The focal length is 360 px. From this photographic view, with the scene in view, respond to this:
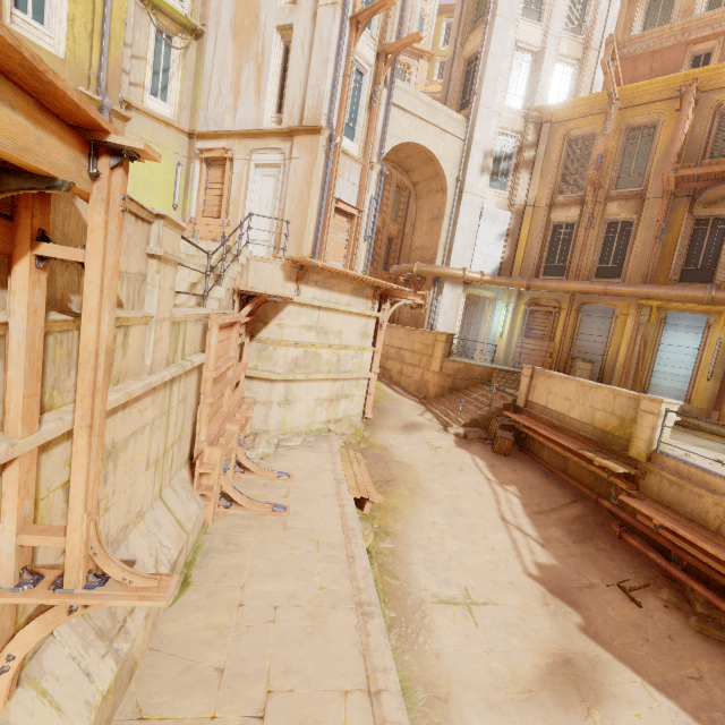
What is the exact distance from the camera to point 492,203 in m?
17.9

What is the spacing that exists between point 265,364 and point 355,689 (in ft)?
24.7

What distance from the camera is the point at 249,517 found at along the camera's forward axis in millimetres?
6586

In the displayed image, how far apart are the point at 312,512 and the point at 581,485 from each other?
739 centimetres

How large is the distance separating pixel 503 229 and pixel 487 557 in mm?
15486

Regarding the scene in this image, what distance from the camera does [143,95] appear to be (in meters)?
12.8

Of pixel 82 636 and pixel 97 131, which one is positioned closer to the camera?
pixel 97 131

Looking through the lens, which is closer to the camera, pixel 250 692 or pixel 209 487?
pixel 250 692

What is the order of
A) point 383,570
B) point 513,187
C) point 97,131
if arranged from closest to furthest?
1. point 97,131
2. point 383,570
3. point 513,187

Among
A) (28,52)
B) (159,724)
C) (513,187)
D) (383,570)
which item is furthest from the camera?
(513,187)

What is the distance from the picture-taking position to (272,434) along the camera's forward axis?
34.0 feet

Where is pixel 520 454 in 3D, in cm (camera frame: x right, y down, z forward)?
(528, 308, 1211)

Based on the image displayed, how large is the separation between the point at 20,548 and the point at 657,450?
10.5 metres

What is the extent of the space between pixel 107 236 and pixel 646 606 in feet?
32.1

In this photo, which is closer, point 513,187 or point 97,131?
point 97,131

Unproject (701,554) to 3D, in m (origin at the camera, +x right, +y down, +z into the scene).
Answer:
(6.17, 3.49, 6.59)

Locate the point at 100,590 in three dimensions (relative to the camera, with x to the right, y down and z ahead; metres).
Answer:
(-1.61, 1.40, 2.22)

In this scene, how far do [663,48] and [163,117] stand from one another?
21790 millimetres

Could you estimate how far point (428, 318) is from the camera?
1803cm

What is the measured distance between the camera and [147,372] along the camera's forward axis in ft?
12.6

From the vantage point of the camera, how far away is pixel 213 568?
5215 mm

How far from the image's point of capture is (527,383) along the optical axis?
1284cm

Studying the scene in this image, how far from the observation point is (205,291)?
6.37 metres
